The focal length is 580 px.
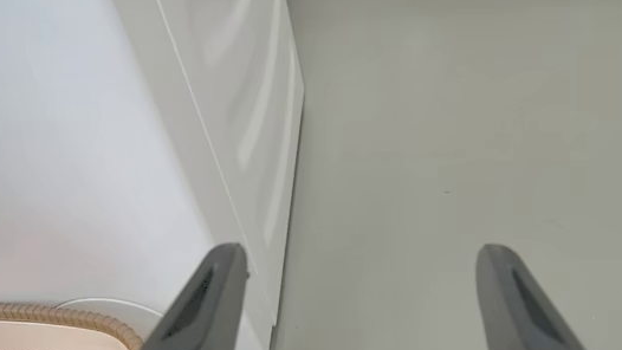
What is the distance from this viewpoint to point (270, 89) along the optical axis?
1.969 ft

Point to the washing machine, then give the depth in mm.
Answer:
(60, 37), 288 mm

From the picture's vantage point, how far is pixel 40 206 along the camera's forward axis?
1.159 ft

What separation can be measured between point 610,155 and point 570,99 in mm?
113

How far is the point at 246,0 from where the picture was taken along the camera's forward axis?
52.6cm

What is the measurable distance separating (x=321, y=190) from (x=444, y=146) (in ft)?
0.517

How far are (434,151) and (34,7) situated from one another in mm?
501

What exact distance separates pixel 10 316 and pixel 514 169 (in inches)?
19.77

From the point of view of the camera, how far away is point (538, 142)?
26.18 inches

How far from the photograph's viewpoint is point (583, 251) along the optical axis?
1.734ft

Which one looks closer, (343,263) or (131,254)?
(131,254)

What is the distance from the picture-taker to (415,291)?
0.542m

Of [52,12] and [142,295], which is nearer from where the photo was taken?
[52,12]

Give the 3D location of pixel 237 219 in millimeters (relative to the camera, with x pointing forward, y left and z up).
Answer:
(442, 54, -34)

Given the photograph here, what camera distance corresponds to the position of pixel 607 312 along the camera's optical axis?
0.469 m

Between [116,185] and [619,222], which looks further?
[619,222]

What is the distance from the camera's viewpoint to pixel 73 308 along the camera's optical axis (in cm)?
40.8

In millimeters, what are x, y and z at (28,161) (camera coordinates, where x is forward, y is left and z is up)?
(334, 155, 7)
